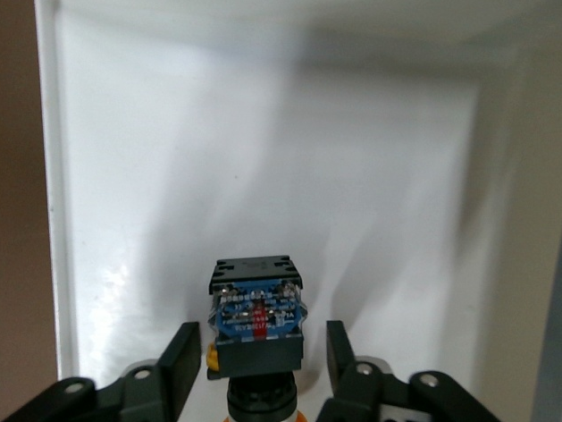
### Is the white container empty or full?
It looks empty apart from the gripper and the item at the bottom centre.

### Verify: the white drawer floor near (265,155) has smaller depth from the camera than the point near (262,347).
No

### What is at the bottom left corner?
A black gripper finger

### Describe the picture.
A black robot gripper reaches into a white, box-like container, with a small dark item with a blue and red printed label between its fingers.

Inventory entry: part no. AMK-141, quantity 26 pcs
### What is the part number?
AMK-141

